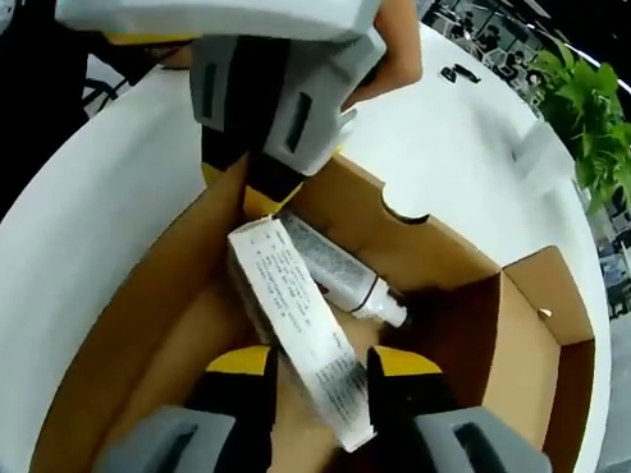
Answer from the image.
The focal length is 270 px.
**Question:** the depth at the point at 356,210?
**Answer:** Depth: 0.147 m.

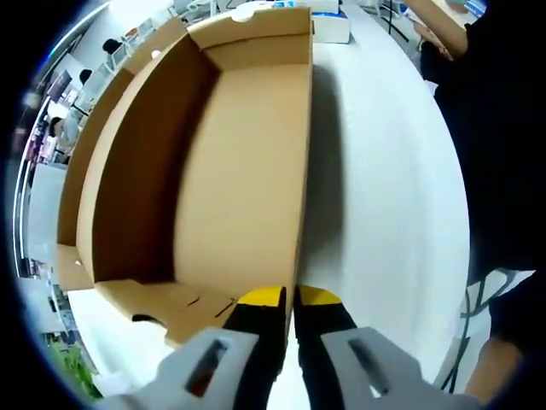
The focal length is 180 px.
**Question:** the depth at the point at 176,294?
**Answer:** Depth: 0.122 m.

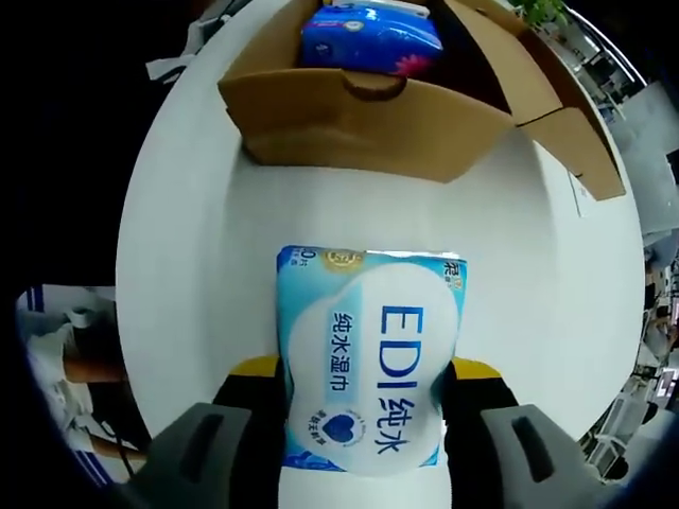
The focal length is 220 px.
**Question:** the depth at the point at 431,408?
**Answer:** Depth: 0.083 m.

